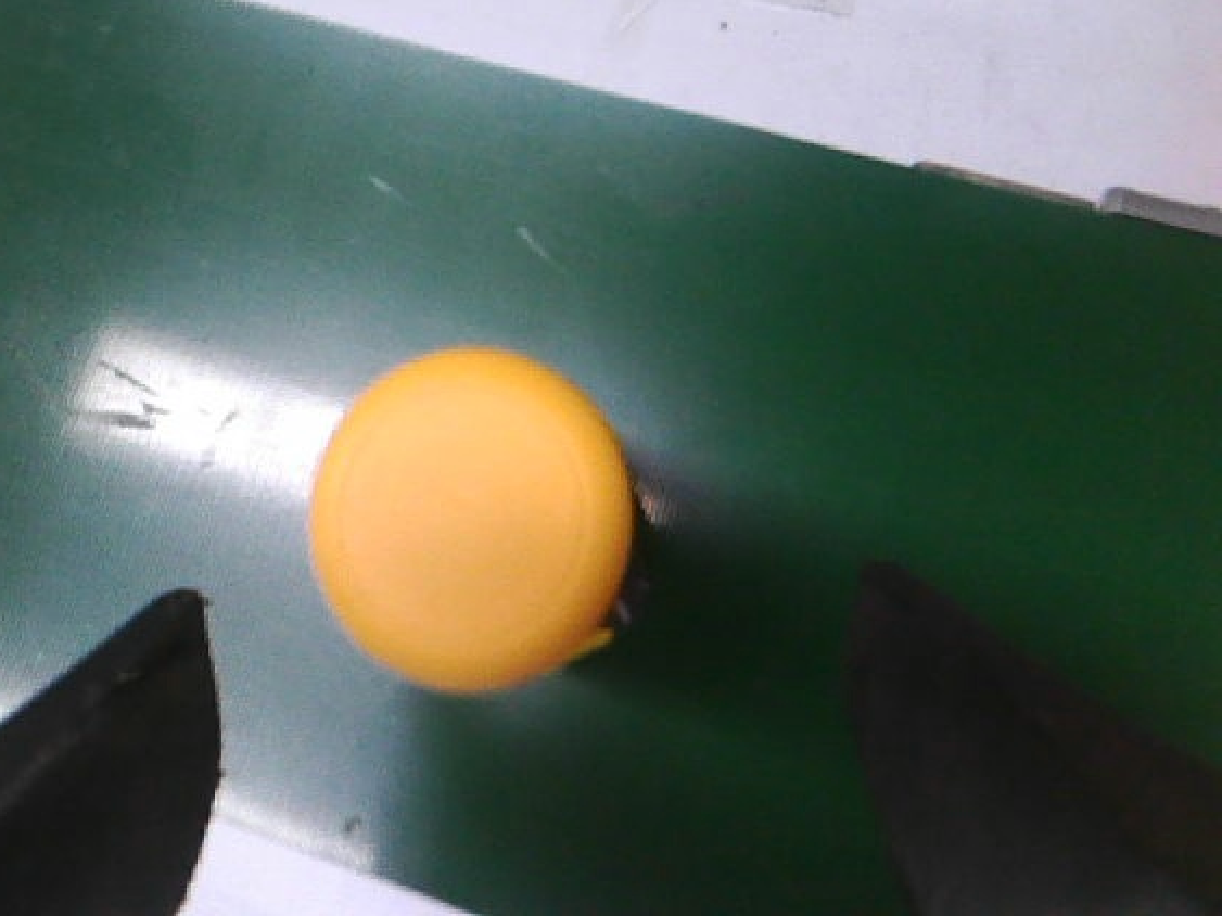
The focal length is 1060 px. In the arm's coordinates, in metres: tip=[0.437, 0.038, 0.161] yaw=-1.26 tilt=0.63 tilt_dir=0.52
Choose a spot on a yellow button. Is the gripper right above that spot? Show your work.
Yellow button: pixel (472, 504)
Where the gripper would land: (540, 661)
Offset right in the picture: about -0.007 m
Offset up in the picture: about 0.017 m
Picture right, in the arm's axes = (cos(yaw), sin(yaw)) = (cos(-1.26), sin(-1.26)) = (0.306, -0.952)
Picture up, in the arm's axes = (-sin(yaw), cos(yaw)) = (0.952, 0.306)
Move = offset right * picture right + offset up * picture up = -0.007 * (0.306, -0.952) + 0.017 * (0.952, 0.306) = (0.014, 0.012) m
Goal = tip + move = (0.437, 0.038) + (0.014, 0.012) = (0.451, 0.050) m
Distance to move = sqrt(0.014^2 + 0.012^2) = 0.018 m
Lined up (within 0.02 m)? 0.018 < 0.02, so yes
